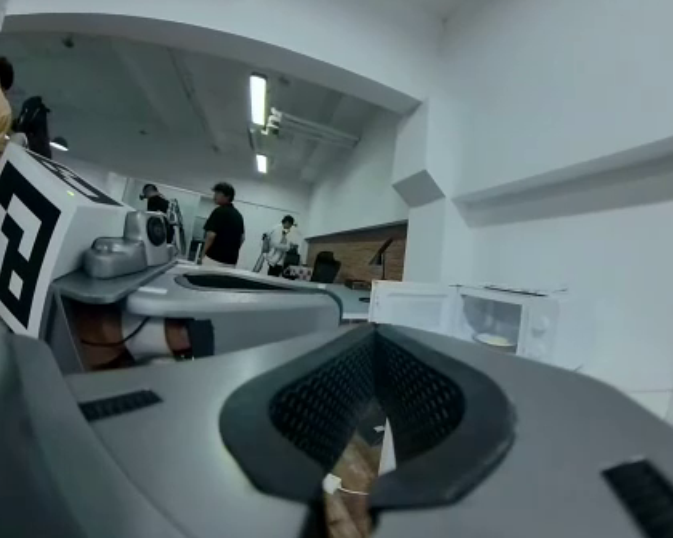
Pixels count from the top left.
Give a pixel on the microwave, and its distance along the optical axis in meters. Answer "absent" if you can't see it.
column 510, row 319, 0.91 m

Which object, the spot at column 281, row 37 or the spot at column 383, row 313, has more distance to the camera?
the spot at column 281, row 37

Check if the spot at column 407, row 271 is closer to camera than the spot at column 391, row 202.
yep

